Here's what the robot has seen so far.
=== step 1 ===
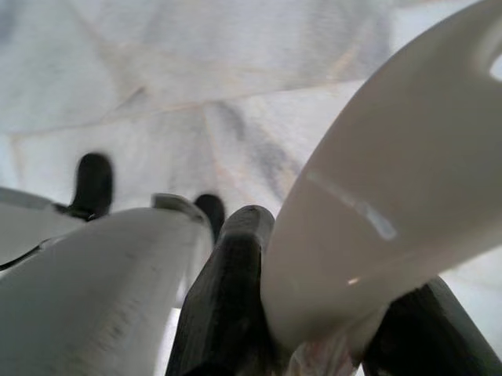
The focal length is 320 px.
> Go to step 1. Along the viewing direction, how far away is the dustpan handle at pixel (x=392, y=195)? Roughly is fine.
7 cm
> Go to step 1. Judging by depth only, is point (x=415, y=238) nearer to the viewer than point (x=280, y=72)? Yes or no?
Yes
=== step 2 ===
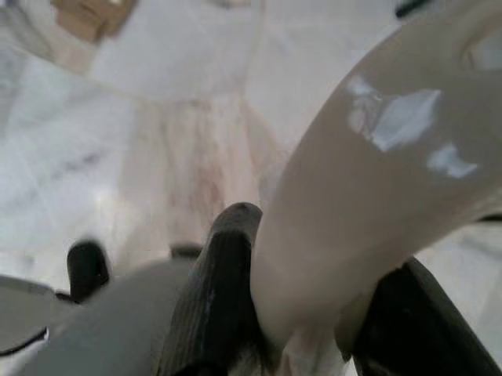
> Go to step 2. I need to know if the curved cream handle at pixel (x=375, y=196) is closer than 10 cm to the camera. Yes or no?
Yes
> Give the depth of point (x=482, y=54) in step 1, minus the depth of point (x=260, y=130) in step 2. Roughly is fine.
-59 cm
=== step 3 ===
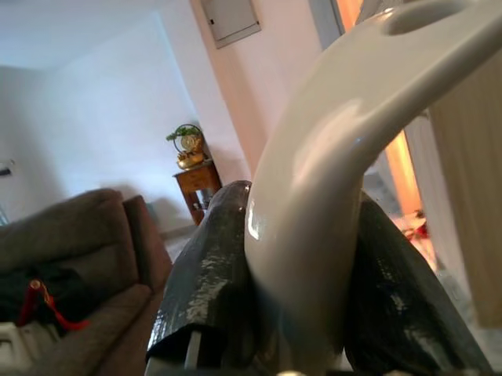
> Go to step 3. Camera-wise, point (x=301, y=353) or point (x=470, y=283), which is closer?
Point (x=301, y=353)
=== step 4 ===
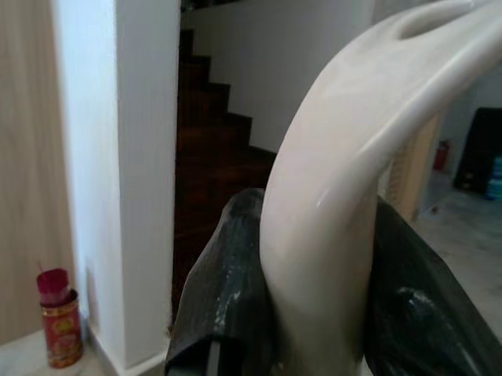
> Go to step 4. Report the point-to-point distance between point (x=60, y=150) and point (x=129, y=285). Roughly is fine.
50 cm
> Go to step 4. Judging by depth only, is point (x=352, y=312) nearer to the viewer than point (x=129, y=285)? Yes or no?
Yes
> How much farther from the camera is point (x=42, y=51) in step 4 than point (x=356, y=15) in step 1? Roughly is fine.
30 cm
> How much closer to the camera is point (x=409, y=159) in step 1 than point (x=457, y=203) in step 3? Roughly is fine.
96 cm
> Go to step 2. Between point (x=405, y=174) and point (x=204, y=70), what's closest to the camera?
Point (x=405, y=174)
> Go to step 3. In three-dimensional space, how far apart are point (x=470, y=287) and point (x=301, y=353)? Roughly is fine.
134 cm
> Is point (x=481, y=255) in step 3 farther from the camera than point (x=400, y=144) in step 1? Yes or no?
Yes
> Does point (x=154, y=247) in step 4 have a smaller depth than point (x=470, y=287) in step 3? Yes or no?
Yes
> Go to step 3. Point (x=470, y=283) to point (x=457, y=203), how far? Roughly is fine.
32 cm
